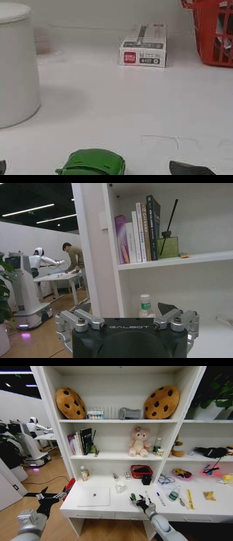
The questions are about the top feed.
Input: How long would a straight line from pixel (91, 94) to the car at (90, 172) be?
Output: ~17.3 cm
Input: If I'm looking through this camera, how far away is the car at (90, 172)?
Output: ~19.8 cm
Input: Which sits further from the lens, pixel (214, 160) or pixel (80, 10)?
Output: Pixel (80, 10)
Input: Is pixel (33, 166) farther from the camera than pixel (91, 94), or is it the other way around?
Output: Pixel (91, 94)
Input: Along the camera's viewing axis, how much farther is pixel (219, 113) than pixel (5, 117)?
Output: ~4.5 cm
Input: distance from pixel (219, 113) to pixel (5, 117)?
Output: ~19.4 cm
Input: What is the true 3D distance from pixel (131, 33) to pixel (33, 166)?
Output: ~30.7 cm
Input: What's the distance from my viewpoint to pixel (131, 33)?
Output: ~50.8 cm
